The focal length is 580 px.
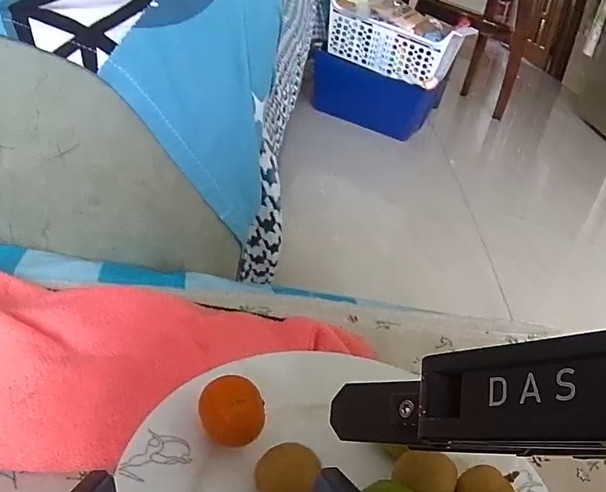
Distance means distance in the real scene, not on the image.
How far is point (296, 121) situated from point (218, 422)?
4.988 ft

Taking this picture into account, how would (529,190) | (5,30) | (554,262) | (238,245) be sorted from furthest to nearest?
(529,190) > (554,262) > (238,245) > (5,30)

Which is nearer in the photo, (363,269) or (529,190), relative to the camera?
(363,269)

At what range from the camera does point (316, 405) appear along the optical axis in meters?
0.273

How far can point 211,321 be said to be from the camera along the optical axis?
0.977 feet

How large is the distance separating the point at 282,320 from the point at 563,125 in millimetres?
2904

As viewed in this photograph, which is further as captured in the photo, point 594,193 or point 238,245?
point 594,193

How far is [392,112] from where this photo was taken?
1.727m

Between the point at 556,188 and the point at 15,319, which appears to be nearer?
the point at 15,319

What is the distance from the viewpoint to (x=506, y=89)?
231.2 centimetres

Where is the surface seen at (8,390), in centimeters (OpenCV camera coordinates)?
(-12.6, 6.0, 21.9)

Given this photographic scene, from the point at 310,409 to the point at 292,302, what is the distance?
9.9cm

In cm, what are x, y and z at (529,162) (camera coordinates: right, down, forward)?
(82.3, -32.3, 197.2)

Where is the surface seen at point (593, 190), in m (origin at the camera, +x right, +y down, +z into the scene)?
(1.077, -0.240, 1.951)

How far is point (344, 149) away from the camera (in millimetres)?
1578

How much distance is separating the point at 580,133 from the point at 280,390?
300.1 centimetres

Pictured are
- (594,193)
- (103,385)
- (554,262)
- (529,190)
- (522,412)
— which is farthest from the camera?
(594,193)

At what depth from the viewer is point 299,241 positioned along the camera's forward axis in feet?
3.611

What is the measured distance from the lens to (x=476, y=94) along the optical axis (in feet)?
8.653

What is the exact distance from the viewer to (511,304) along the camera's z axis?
42.87 inches

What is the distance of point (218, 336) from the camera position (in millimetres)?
290

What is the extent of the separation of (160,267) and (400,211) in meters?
0.997

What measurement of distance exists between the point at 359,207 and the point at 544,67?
12.374ft
